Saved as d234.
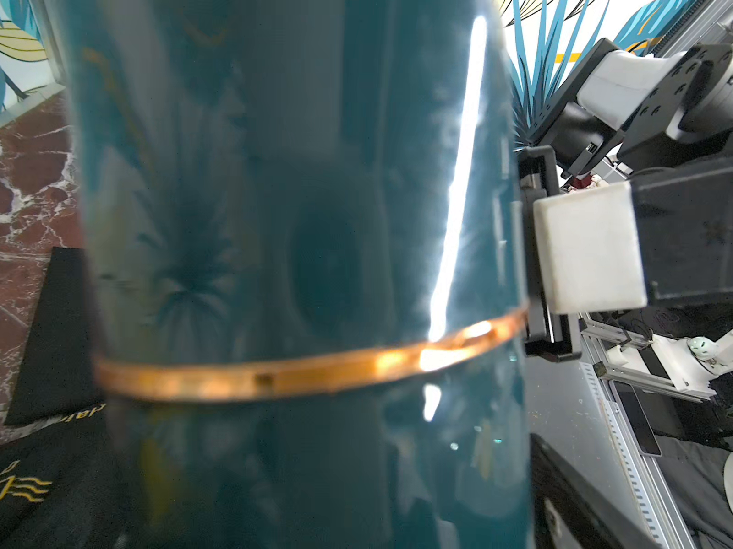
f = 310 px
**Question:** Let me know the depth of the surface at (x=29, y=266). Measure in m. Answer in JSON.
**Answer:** {"answer_m": 0.425}

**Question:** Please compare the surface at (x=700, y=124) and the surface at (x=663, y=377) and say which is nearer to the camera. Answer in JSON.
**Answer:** {"answer": "surface at (x=700, y=124)"}

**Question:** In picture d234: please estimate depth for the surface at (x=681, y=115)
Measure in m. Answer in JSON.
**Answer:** {"answer_m": 0.168}

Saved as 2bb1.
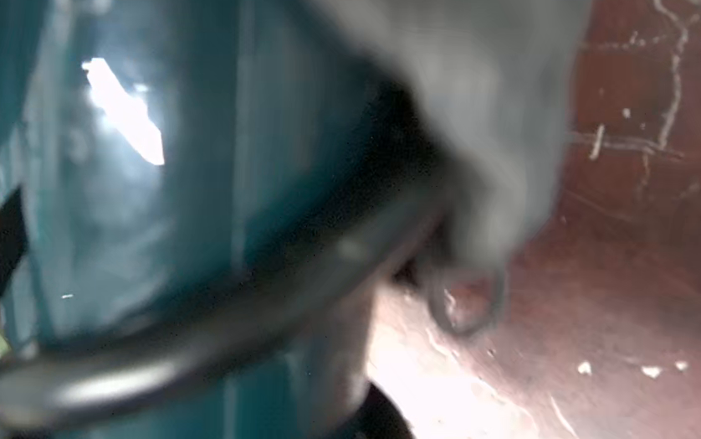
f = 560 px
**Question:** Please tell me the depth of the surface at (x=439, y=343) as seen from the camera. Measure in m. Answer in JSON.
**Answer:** {"answer_m": 0.208}

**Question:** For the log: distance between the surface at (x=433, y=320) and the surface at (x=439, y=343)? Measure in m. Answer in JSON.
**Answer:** {"answer_m": 0.007}

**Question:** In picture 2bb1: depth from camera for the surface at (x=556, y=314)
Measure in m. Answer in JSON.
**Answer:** {"answer_m": 0.196}

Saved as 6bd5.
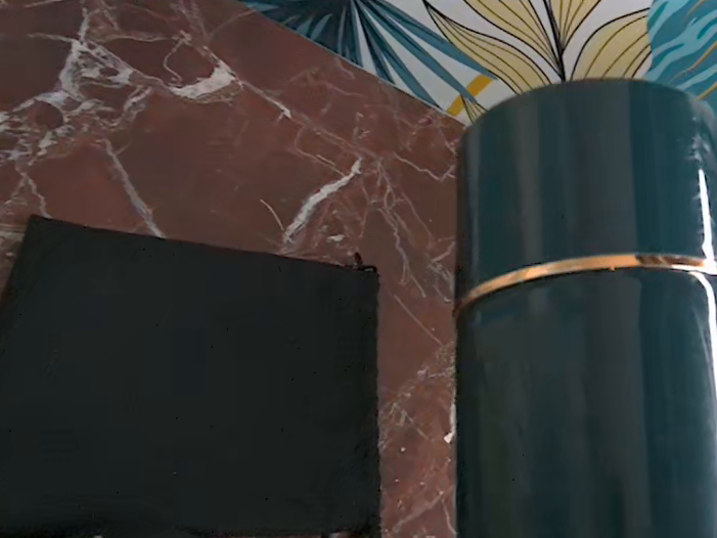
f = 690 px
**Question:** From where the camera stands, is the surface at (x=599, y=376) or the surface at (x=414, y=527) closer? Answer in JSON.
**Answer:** {"answer": "surface at (x=599, y=376)"}

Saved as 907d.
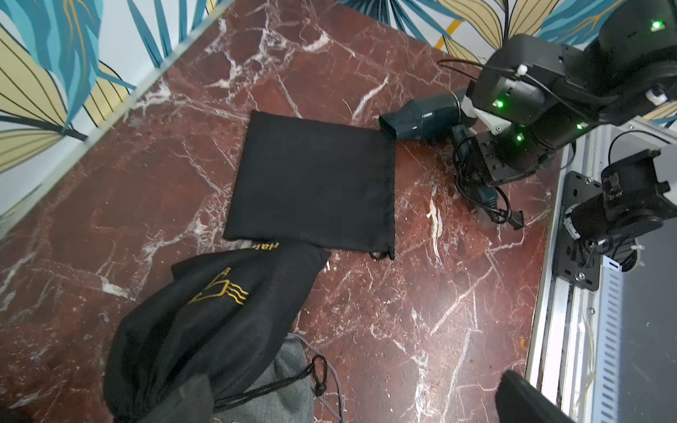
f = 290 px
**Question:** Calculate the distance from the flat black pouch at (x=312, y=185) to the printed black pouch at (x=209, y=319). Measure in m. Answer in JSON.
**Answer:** {"answer_m": 0.255}

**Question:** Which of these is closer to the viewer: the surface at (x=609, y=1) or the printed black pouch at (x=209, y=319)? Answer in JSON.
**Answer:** {"answer": "printed black pouch at (x=209, y=319)"}

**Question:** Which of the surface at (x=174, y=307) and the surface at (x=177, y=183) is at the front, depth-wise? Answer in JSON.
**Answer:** {"answer": "surface at (x=174, y=307)"}

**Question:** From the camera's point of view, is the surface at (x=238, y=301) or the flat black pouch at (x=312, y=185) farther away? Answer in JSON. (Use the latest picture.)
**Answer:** {"answer": "flat black pouch at (x=312, y=185)"}

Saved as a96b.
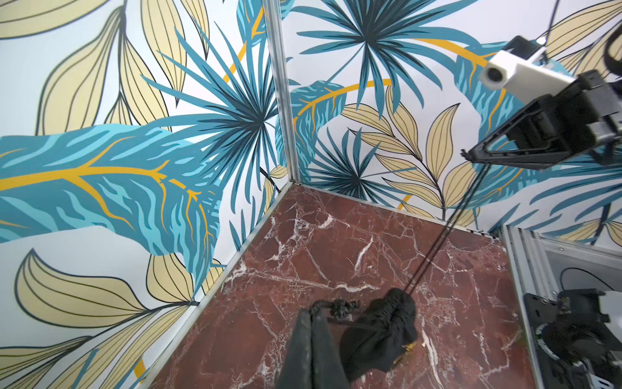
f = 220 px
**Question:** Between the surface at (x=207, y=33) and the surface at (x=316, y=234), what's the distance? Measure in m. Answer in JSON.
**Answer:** {"answer_m": 0.548}

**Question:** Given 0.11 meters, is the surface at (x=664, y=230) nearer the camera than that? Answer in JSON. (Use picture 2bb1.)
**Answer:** {"answer": false}

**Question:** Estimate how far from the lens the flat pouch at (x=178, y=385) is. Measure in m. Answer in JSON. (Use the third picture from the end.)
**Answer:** {"answer_m": 0.537}

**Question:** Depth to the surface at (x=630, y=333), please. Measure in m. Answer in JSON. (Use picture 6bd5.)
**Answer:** {"answer_m": 0.113}

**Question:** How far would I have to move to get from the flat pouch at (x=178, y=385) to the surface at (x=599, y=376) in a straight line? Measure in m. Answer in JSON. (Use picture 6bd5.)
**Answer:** {"answer_m": 0.455}

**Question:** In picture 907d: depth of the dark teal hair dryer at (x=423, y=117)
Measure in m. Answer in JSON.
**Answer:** {"answer_m": 0.469}

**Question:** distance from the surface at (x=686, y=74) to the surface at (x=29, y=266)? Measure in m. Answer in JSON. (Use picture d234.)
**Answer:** {"answer_m": 0.677}

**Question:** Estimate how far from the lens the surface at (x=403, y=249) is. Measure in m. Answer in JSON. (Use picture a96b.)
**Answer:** {"answer_m": 0.643}

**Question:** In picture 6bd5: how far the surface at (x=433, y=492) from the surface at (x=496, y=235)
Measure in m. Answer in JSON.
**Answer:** {"answer_m": 0.438}

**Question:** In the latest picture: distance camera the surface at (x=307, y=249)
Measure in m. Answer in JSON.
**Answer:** {"answer_m": 0.660}

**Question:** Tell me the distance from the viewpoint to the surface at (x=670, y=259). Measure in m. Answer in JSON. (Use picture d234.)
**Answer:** {"answer_m": 0.068}

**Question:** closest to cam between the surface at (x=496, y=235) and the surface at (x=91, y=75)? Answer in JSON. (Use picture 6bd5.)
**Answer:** {"answer": "surface at (x=496, y=235)"}

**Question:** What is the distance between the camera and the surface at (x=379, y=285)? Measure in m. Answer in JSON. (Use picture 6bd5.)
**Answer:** {"answer_m": 0.629}

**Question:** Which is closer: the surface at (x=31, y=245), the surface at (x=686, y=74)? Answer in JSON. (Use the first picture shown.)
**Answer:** {"answer": "surface at (x=686, y=74)"}

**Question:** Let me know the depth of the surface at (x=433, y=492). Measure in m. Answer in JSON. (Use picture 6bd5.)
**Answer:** {"answer_m": 0.537}

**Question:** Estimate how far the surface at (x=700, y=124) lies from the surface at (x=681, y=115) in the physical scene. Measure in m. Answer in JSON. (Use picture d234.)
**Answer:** {"answer_m": 0.011}

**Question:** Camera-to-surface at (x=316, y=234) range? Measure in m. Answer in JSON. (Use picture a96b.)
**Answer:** {"answer_m": 0.697}

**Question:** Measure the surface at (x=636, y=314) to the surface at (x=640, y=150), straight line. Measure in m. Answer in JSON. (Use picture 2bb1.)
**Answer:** {"answer_m": 0.043}

